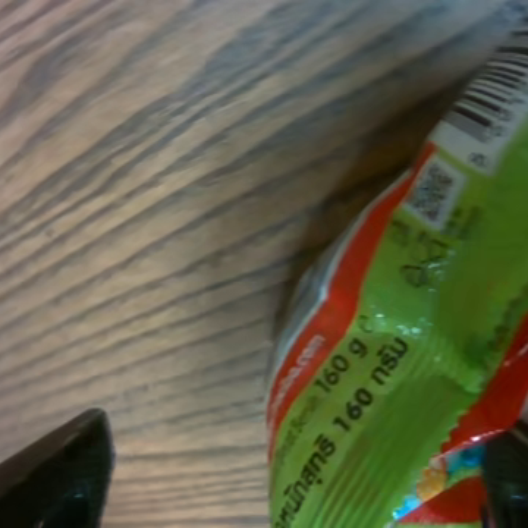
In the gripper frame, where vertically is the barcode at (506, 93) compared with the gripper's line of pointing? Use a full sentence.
In the gripper frame, the vertical correction needed to align with the barcode at (506, 93) is 6.3 cm up.

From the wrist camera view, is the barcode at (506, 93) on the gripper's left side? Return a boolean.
False

